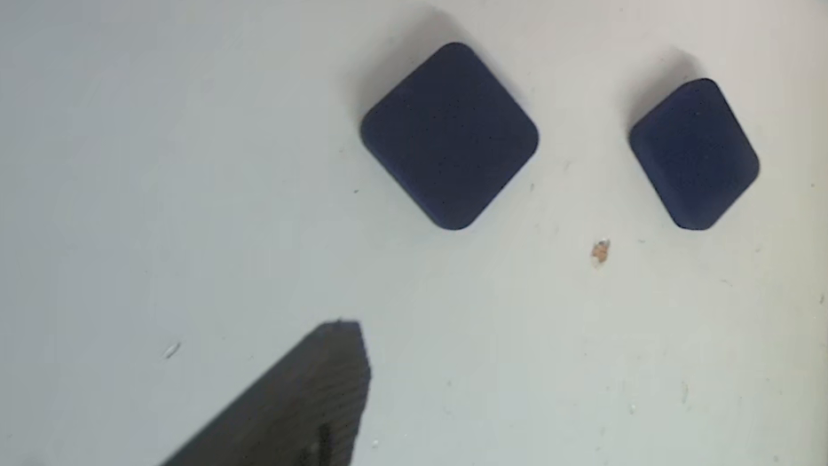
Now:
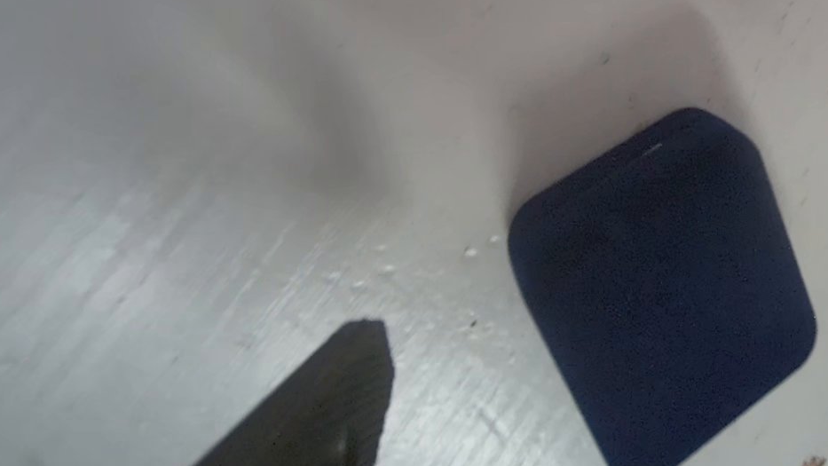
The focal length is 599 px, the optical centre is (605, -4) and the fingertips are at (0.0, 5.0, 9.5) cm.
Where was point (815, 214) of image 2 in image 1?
[544, 93]
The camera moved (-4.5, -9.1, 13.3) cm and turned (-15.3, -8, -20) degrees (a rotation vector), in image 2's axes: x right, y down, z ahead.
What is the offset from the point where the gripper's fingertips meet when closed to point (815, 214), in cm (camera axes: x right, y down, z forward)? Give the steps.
In image 1: (544, 93)
Lens distortion: small
With the camera's turn undone = (544, 93) rotated by (15.3, 8, 20) degrees = (625, -77)
Shift in y = -77 − 214 = -291 px
Pixels from centre = -77 − (-4) = -73 px
Depth = (focal length × move down − pixels from centre × move ahead) ÷ shift = (599 × (-9.1) − (-73) × 13.3) ÷ (-291) = (-5450.9 − (-970.9)) ÷ (-291) = -4480 ÷ (-291) = 15.4 cm
Right of the camera ≈ 5.3 cm
Down from the camera ≈ 5.2 cm
From the fingertips = (right, down, depth) − fingertips = (5.3, 5.2, 15.4) − (0.0, 5.0, 9.5) = (5.3, 0.2, 5.9) cm
If I closed now, would that point be between the fingertips? no
